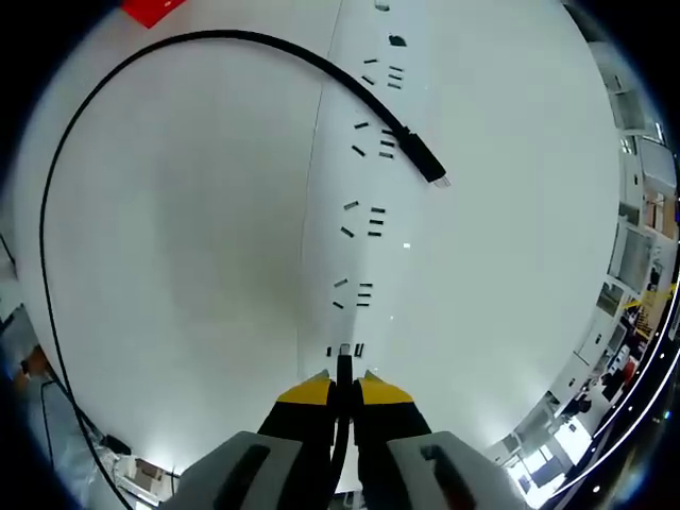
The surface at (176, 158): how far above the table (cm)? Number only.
0.0
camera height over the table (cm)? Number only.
11.1
